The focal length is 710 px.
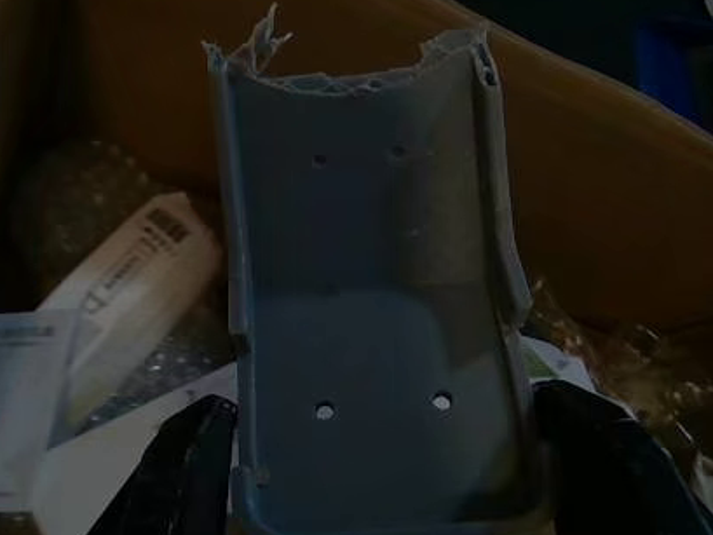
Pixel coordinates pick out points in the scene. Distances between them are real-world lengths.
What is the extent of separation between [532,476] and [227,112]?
3.10 inches

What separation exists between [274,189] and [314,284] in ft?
0.062

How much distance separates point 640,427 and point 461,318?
3.6 centimetres

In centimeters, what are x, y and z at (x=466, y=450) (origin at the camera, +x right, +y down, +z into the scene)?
(1.6, 2.7, 10.7)

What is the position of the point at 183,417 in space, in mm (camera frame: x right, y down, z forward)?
(-24, 21, 98)

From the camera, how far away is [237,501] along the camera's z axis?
4.00 inches

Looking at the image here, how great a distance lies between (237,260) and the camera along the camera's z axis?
0.121 m

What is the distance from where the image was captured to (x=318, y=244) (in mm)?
126

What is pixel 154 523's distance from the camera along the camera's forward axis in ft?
0.250

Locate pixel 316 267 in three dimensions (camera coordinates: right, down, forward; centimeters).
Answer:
(-0.7, 0.0, 12.5)

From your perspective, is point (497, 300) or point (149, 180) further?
point (149, 180)

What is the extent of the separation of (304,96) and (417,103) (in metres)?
0.020

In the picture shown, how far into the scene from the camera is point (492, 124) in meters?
0.126

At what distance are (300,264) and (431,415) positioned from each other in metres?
0.035

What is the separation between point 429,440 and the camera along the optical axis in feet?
0.354

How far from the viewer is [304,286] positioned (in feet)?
0.404

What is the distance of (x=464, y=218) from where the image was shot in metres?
0.126

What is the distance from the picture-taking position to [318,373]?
0.377ft

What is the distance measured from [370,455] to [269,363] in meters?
0.022

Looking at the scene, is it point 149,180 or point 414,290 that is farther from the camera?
point 149,180
